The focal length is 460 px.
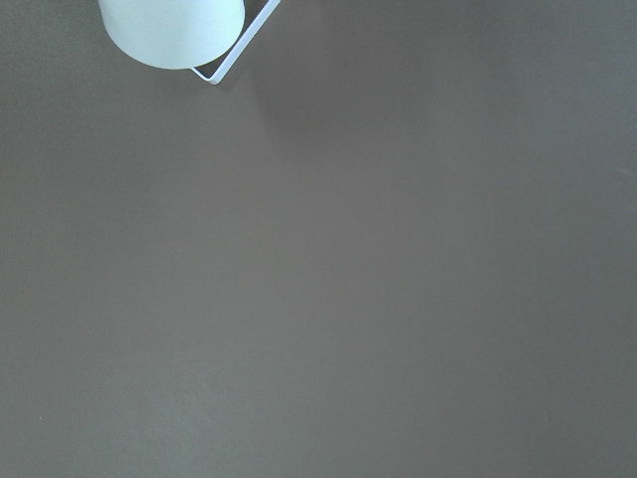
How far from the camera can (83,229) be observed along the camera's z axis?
13.26 inches

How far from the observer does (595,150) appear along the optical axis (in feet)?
1.01

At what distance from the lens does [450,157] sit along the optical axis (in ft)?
1.03

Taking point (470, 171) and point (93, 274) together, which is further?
point (93, 274)

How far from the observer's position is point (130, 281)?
0.34 m

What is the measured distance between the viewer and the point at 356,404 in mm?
338

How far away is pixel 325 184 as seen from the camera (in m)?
0.32

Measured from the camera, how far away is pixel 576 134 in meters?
0.31

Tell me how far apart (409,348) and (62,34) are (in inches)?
12.97

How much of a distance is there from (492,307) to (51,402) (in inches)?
13.24

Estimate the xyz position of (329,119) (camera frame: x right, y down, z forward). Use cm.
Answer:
(0.7, -8.3, 31.6)

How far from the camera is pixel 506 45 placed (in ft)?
1.00

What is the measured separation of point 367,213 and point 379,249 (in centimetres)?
2.6

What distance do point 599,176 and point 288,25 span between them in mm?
231

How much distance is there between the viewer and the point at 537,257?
317 mm

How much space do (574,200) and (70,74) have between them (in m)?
0.36

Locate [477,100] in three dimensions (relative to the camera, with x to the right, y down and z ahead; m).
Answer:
(0.106, -0.095, 0.309)

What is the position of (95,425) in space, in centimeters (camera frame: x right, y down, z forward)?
(-17.1, 14.0, 35.2)

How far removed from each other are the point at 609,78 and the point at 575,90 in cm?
2.2

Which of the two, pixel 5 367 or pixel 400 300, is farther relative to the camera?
pixel 5 367

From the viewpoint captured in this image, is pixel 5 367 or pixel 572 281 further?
pixel 5 367
